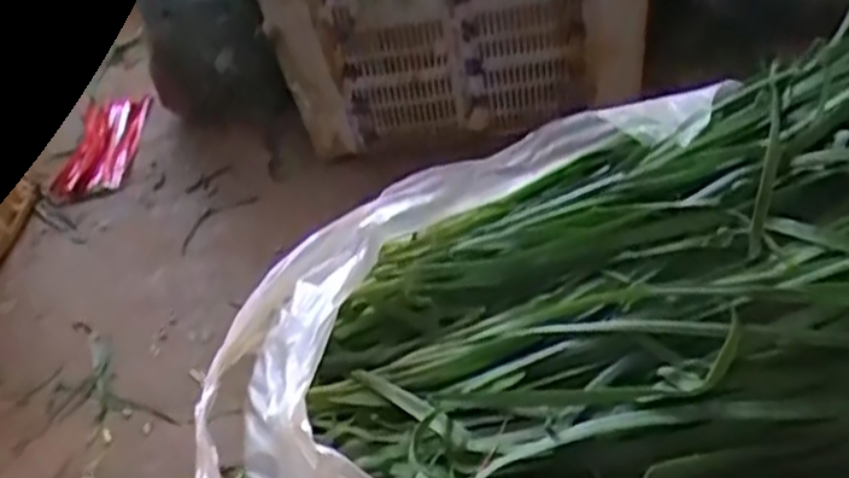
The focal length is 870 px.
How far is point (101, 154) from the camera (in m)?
1.65
